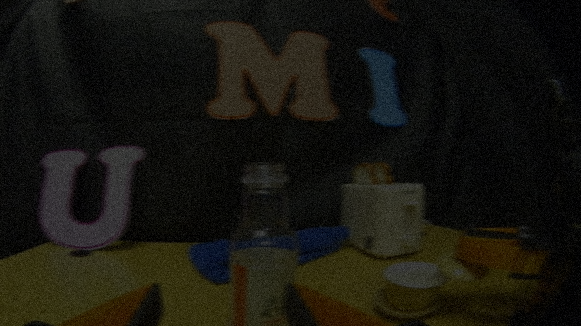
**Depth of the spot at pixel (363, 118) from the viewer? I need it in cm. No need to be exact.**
68 centimetres.

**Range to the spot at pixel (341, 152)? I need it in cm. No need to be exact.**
About 65 centimetres from the camera.

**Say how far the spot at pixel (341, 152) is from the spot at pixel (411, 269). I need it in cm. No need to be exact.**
Somewhere around 44 centimetres.

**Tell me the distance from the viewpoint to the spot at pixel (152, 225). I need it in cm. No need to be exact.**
49 centimetres or so.

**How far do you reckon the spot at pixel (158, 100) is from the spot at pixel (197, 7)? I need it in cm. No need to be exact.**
Around 35 centimetres, point to point.

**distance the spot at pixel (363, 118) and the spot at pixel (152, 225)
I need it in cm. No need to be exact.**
About 65 centimetres.

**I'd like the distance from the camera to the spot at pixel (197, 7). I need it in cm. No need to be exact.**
I'd estimate 53 centimetres.

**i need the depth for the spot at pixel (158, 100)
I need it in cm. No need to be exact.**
That's 50 centimetres.

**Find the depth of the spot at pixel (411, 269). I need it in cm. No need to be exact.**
Its depth is about 25 centimetres.

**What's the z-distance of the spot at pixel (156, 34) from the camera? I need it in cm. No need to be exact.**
Its depth is about 49 centimetres.

